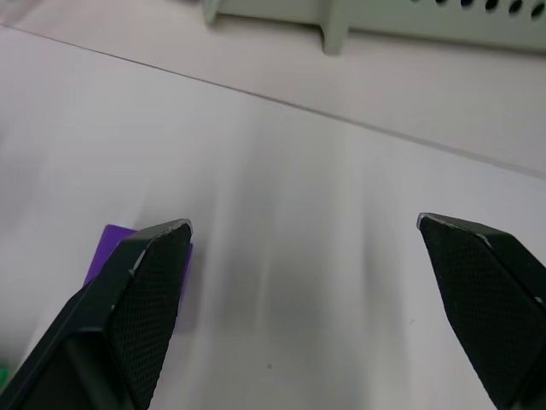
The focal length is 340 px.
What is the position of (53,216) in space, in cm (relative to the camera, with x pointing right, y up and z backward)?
(-8.6, -0.6, -12.9)

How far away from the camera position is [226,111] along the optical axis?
0.568ft

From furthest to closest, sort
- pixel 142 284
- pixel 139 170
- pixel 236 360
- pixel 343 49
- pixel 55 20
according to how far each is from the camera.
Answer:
pixel 343 49
pixel 55 20
pixel 139 170
pixel 236 360
pixel 142 284

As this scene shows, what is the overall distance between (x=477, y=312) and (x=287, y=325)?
0.239 feet

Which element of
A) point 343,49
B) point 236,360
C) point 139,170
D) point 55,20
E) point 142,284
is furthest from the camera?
point 343,49

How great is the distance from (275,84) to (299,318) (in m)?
0.126

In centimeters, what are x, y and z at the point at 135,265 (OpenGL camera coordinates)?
(-2.7, -1.2, -6.6)

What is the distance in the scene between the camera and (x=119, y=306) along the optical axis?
59mm

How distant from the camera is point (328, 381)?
0.404 ft

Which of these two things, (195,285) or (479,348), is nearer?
(479,348)

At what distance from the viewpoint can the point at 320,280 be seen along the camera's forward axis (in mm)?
141

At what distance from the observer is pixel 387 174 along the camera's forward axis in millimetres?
176

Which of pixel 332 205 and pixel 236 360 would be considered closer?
pixel 236 360

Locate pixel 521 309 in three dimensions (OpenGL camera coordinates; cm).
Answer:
(4.6, -2.0, -6.1)

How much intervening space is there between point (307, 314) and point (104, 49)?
6.60 inches

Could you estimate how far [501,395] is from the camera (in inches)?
2.64

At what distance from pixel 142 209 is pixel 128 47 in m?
0.099

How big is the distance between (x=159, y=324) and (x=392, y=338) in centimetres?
9.9

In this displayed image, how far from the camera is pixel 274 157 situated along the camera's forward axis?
0.545 feet

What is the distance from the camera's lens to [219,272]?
0.438 feet

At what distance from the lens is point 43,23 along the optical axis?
0.174 m

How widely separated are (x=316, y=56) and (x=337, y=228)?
0.115m
